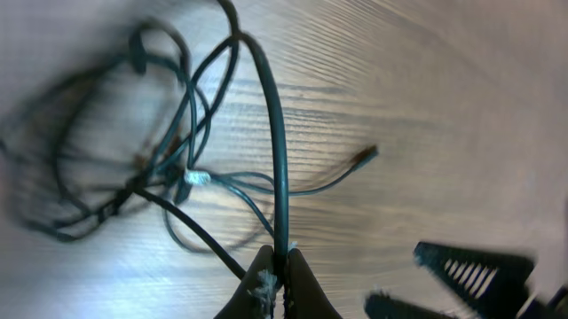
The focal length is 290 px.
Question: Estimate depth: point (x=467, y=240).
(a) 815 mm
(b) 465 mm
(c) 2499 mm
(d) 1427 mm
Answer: b

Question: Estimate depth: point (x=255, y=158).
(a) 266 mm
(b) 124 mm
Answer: a

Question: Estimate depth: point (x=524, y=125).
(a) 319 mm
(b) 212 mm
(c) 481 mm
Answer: c

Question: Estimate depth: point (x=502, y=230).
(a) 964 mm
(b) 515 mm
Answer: b

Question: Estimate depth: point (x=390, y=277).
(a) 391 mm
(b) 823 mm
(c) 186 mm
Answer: a

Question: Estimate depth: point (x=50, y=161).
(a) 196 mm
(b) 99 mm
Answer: a

